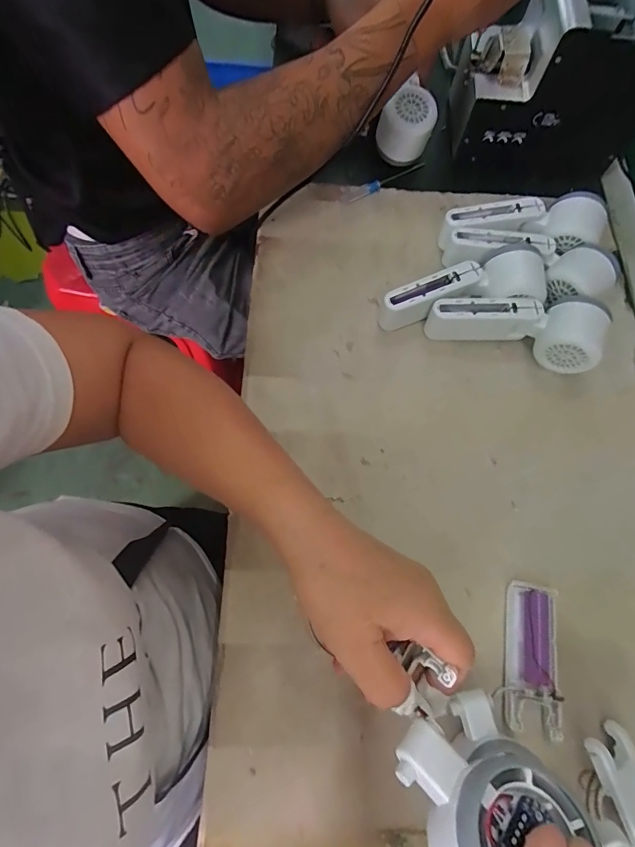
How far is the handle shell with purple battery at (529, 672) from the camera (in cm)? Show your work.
Edge pixels: (517, 581), (517, 733)
True size ≈ 11.9 cm
Size in pixels = 733 − 581 = 152 px
Focal length ≈ 430 px
Depth = focal length × true size ÷ size in pixels = 430 × 11.9 ÷ 152 = 33.7 cm
